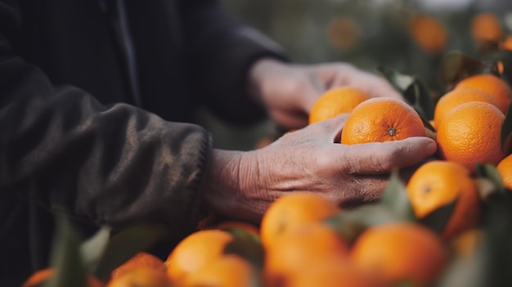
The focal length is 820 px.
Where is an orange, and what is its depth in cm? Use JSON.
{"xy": [381, 122], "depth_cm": 74.0}
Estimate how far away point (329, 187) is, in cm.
75.9
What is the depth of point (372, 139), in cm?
74.5
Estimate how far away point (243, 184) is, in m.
0.79
